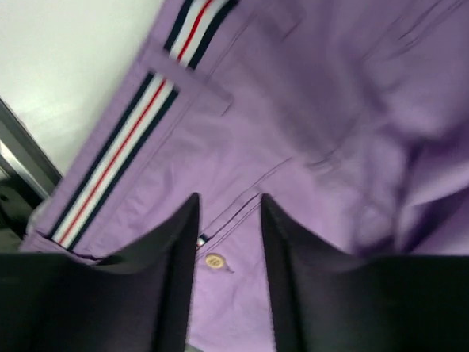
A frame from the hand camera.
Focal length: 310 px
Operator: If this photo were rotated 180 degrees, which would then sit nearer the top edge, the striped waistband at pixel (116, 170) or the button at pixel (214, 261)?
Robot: the button
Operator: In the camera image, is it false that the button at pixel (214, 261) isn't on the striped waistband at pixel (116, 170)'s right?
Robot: yes
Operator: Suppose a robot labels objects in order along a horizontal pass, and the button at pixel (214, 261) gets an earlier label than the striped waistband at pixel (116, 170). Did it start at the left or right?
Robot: right
